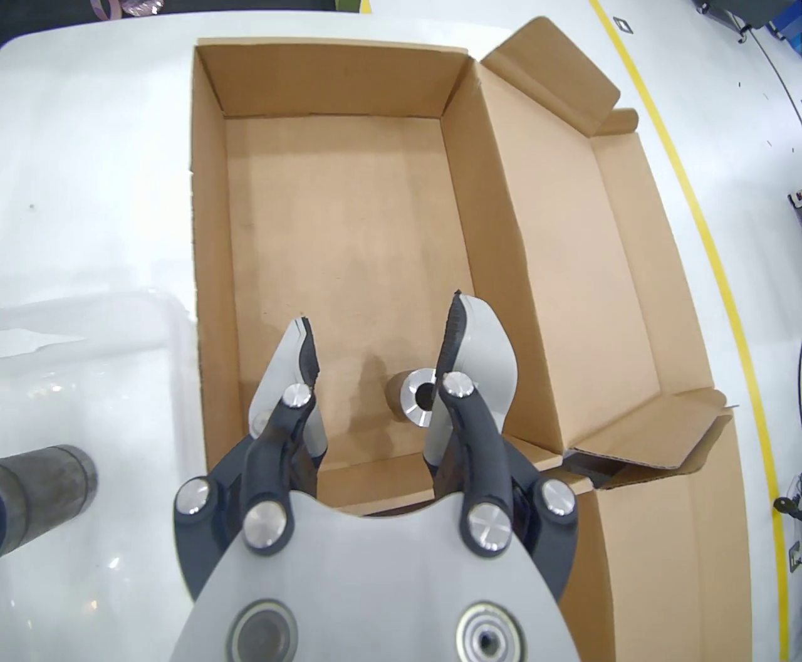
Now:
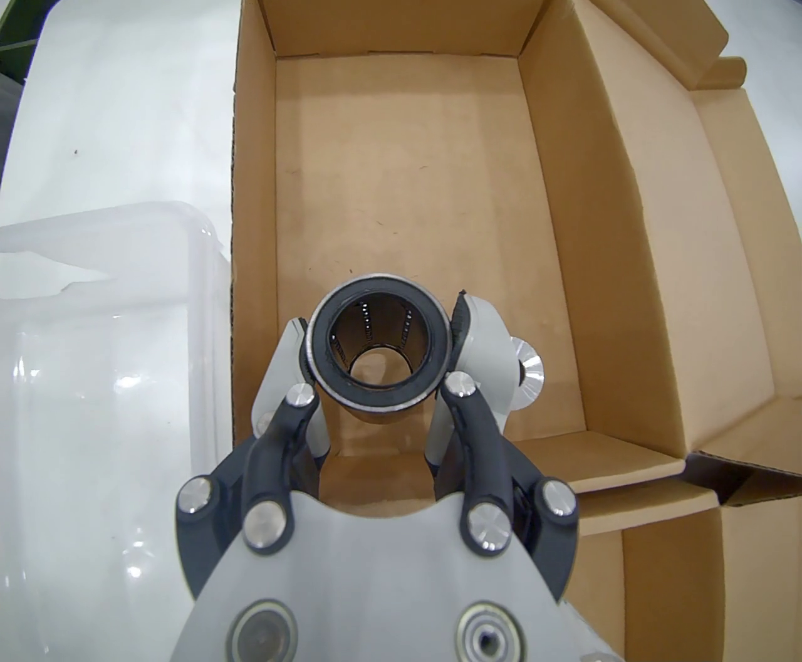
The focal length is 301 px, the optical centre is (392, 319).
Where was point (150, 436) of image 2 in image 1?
[126, 471]
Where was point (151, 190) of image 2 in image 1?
[111, 244]
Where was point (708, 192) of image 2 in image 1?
[596, 231]
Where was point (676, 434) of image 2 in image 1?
[555, 434]
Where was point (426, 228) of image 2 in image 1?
[365, 273]
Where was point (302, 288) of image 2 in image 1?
[260, 331]
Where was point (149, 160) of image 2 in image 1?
[106, 215]
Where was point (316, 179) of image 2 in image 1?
[266, 232]
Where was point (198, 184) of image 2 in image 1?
[156, 238]
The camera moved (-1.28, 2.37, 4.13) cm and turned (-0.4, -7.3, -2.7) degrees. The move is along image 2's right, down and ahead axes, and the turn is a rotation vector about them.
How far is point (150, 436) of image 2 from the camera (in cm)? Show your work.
Match in image 1: (126, 471)
Lens distortion: too large to triangulate
Depth by eye: about 18.4 cm
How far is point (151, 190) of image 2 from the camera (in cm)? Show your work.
Match in image 1: (111, 244)
Lens distortion: too large to triangulate
Depth by eye: about 21.1 cm
